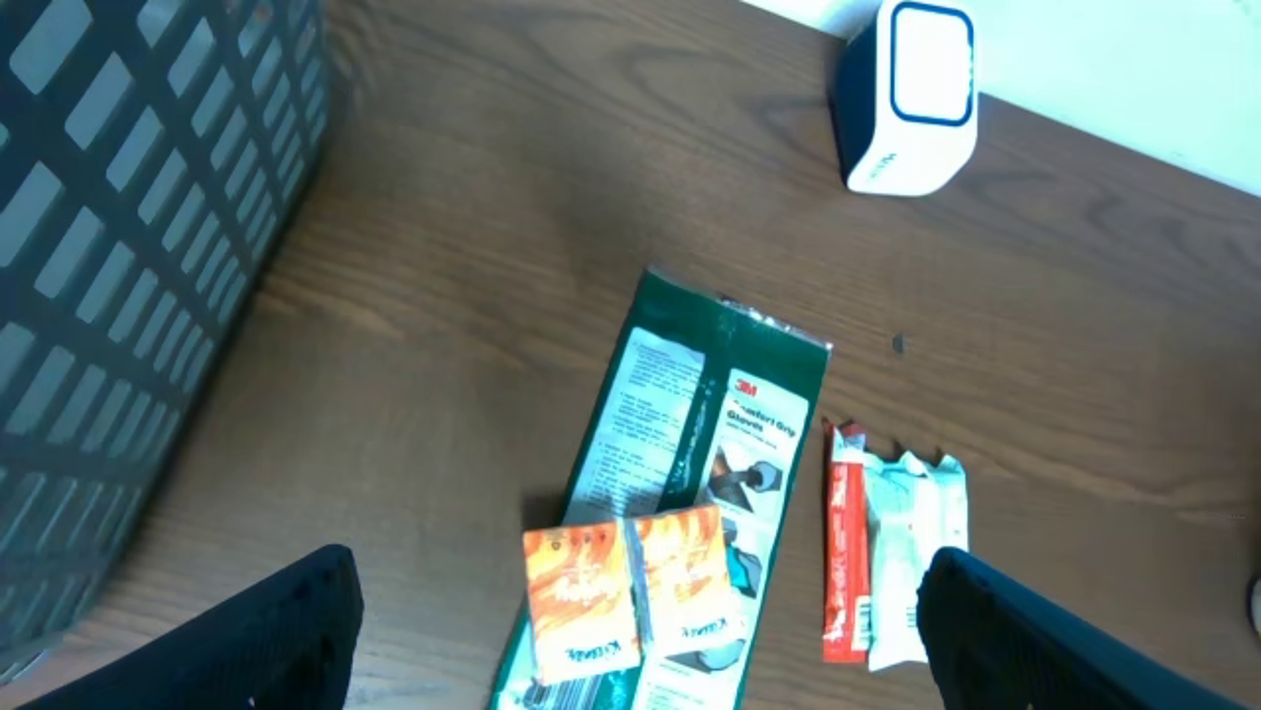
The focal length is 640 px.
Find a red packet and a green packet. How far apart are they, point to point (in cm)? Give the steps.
Red packet: at (848, 612), depth ~ 39.6 cm
Green packet: at (698, 426), depth ~ 40.6 cm
Offset across the image ~ 14.7 cm
Depth offset = 40.6 - 39.6 = 1.0 cm
Total distance = sqrt(offset across the image**2 + depth offset**2) = sqrt(14.7**2 + 1.0**2) = 14.7 cm
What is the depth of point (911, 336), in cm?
47.9
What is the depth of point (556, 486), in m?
0.38
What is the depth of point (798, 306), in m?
0.46
